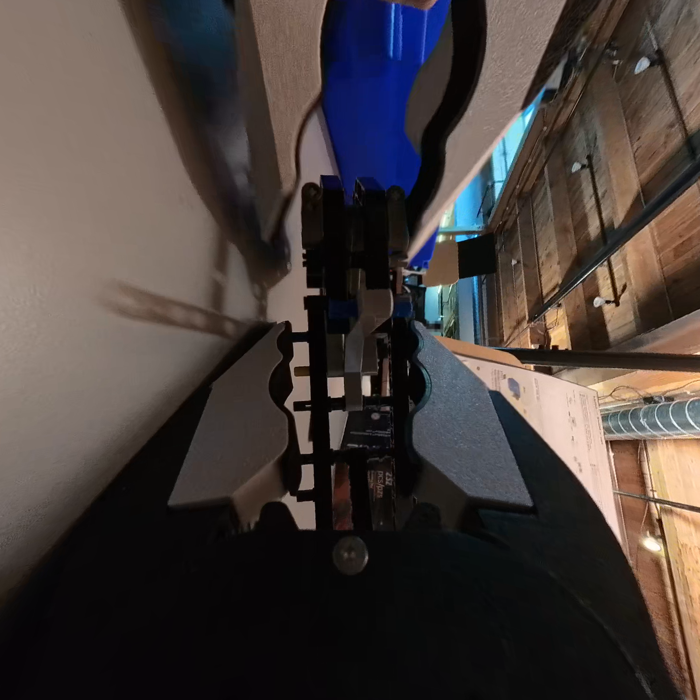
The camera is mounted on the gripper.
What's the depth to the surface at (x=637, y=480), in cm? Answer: about 326.6 centimeters
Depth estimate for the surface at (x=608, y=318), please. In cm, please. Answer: about 381.3 centimeters
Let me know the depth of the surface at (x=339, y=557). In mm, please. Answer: about 51 millimeters
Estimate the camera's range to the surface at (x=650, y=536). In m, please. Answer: about 2.921 meters
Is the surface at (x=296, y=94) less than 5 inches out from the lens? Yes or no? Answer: yes
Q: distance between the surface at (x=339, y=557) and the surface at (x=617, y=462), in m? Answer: about 4.968 meters
